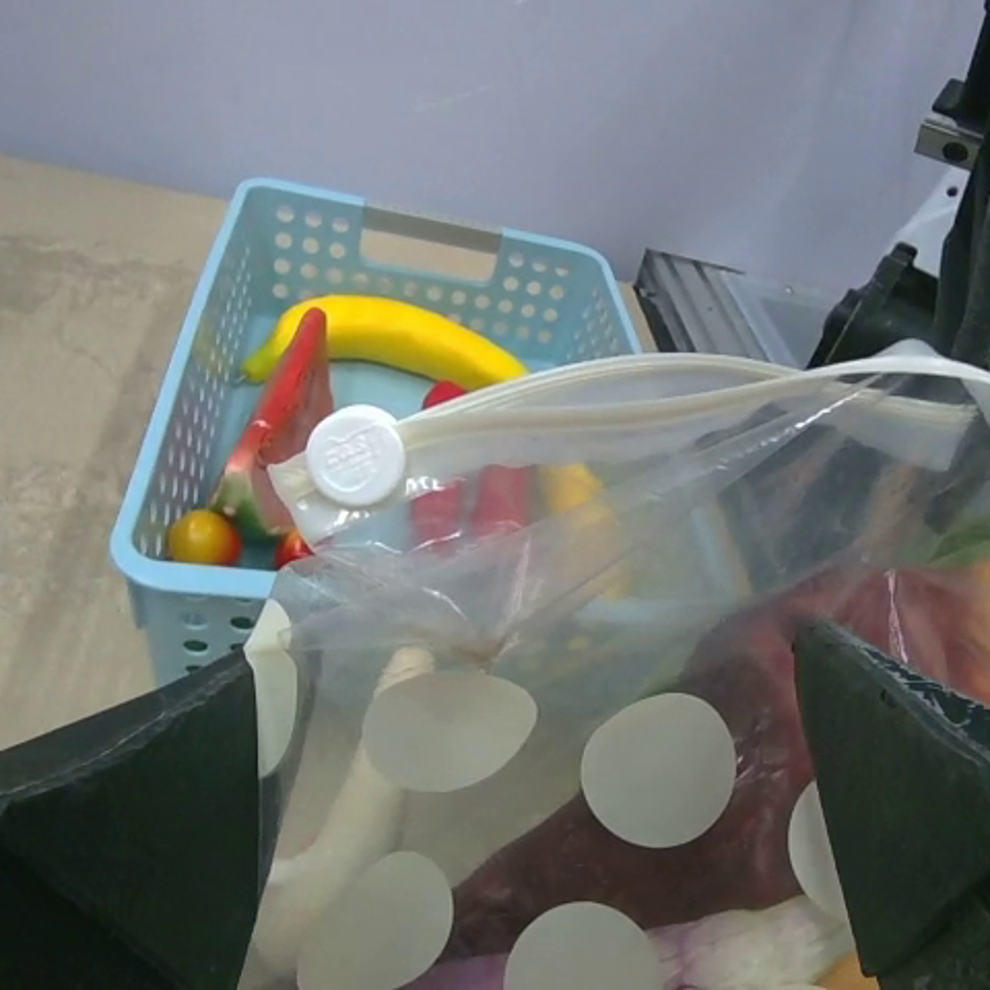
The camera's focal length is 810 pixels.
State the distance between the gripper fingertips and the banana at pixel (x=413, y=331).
13.8 in.
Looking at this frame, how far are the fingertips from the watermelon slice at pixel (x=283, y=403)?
9.5 in.
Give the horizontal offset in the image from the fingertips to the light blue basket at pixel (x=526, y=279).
Left by 1.3 in.
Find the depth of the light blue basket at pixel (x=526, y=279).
19.4 in.
